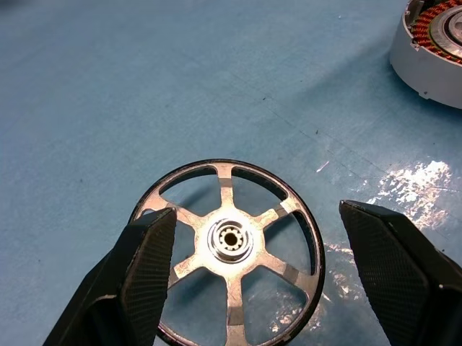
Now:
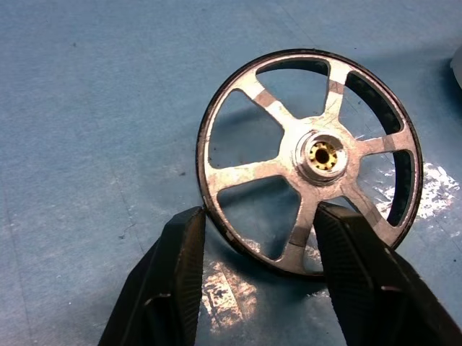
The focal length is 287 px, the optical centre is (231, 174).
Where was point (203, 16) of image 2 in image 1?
[167, 112]
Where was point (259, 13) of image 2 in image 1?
[211, 87]
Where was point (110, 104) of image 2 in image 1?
[121, 218]
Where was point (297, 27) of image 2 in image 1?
[245, 85]
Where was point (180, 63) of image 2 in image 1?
[161, 161]
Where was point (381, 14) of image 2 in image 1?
[316, 35]
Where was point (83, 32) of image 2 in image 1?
[84, 166]
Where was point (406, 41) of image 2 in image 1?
[347, 51]
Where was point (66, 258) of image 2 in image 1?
out of view
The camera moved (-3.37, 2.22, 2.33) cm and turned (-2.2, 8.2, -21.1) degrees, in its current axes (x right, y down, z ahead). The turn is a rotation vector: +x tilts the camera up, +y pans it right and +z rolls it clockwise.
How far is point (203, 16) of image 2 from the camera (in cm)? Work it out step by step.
Match in image 1: (167, 112)
Lens distortion: small
Corrected for the turn = (167, 112) rotated by (2.2, -8.2, 21.1) degrees = (153, 70)
Disparity in y = 70 - 16 = 54 px
Pixels from centre = 70 - 174 = -104 px
Depth = (focal length * move down - pixels from centre * move ahead) / disparity = (287 * 2.22 - (-104) * 2.33) / 54 = (637.14 - (-242.32)) / 54 = 879.46 / 54 = 16.3 cm
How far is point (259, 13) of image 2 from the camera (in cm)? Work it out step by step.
Match in image 1: (211, 87)
Lens distortion: small
Corrected for the turn = (211, 87) rotated by (2.2, -8.2, 21.1) degrees = (205, 65)
Disparity in x = 205 - 259 = -54 px
Pixels from centre = 205 - 231 = -26 px
Depth = (focal length * move right - pixels from centre * move ahead) / disparity = (287 * (-3.37) - (-26) * 2.33) / (-54) = (-967.19 - (-60.58)) / (-54) = -906.61 / (-54) = 16.8 cm
